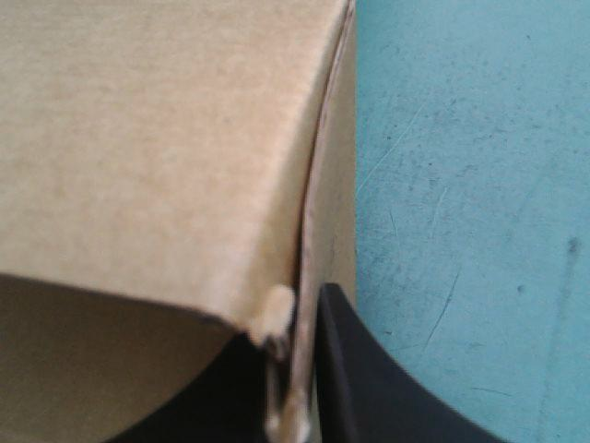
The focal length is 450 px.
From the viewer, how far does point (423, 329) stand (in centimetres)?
23.8

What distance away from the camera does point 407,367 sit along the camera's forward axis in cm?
23.3

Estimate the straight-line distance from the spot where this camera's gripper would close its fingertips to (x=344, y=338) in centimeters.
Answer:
3.3

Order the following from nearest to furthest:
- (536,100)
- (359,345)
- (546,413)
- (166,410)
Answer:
(166,410), (359,345), (546,413), (536,100)

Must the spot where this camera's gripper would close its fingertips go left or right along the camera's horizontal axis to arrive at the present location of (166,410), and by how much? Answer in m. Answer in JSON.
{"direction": "left", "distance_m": 0.020}

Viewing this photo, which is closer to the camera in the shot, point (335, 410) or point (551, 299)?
point (335, 410)

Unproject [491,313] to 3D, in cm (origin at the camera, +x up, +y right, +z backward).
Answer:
(-5.8, 10.1, -23.5)

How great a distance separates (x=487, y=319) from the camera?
0.23m

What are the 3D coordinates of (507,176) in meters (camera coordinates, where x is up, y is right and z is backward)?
(0.013, 0.121, -0.259)

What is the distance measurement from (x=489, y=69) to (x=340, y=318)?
243 mm

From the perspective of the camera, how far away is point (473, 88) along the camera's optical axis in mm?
283

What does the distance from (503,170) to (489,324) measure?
3.43 inches

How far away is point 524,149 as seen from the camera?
0.26 m

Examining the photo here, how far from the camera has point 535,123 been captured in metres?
0.27

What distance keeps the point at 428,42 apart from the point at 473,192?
108 millimetres

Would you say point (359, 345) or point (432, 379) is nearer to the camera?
point (359, 345)

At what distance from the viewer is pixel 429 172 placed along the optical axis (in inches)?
10.58

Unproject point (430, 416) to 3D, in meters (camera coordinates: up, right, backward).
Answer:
(-0.031, 0.019, -0.065)

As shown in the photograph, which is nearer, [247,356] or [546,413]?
[247,356]

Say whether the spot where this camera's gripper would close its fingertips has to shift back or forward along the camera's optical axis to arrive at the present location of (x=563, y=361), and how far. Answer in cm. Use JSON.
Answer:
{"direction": "forward", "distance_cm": 10.0}

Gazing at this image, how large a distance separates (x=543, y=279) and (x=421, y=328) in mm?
67

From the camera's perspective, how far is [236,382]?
2.97 inches

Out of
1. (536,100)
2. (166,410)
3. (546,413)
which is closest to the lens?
(166,410)

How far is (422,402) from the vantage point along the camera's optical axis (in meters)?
0.07

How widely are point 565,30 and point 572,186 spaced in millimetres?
106

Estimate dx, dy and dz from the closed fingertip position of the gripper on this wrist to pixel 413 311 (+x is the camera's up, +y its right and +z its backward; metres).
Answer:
(-0.027, 0.062, -0.120)

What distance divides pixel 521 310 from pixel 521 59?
0.506 feet
